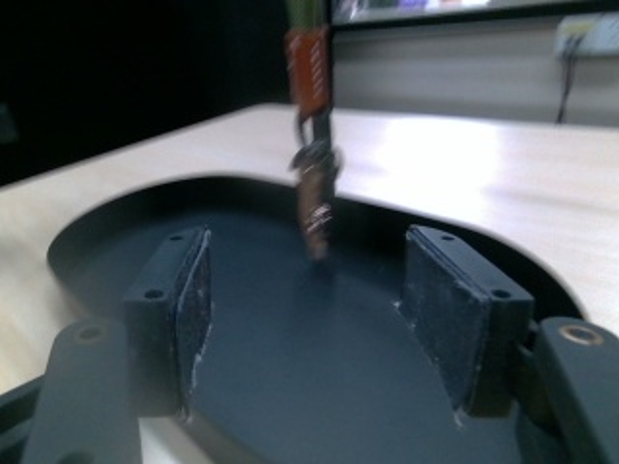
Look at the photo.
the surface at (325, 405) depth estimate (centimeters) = 16.3
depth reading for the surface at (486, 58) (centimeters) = 137.4
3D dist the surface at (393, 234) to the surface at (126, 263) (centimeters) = 17.2
